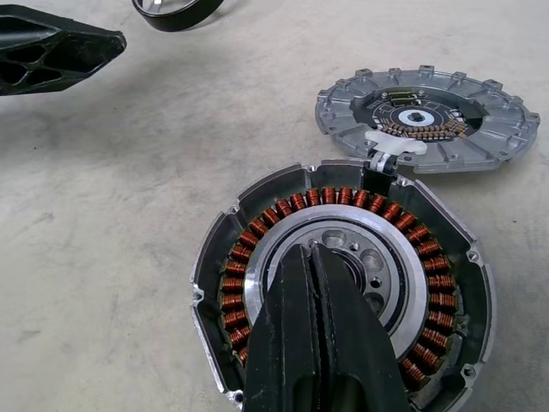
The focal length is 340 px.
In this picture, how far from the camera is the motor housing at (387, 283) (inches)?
The camera is 4.1 in from the motor housing at (387, 283).

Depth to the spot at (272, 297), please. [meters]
About 0.075 m.

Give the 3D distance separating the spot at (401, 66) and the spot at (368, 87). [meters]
They're about 0.036 m apart.

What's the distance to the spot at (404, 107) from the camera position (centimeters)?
Looks like 16.2 cm.

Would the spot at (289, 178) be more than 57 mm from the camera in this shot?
Yes.

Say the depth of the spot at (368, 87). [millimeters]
It's roughly 175 mm from the lens.

